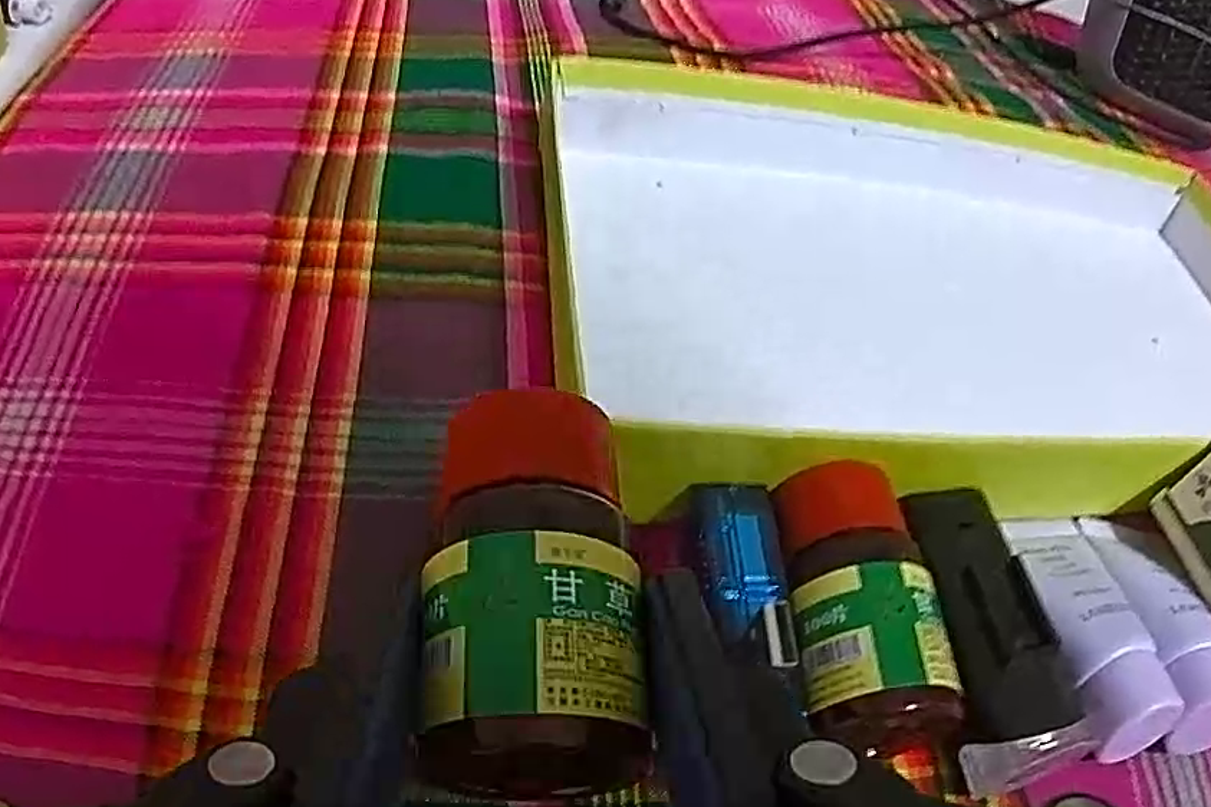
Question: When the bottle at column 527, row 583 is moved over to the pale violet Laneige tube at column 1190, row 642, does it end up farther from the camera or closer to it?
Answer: farther

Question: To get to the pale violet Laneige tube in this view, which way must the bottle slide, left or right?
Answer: right

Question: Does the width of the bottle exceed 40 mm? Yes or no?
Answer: no

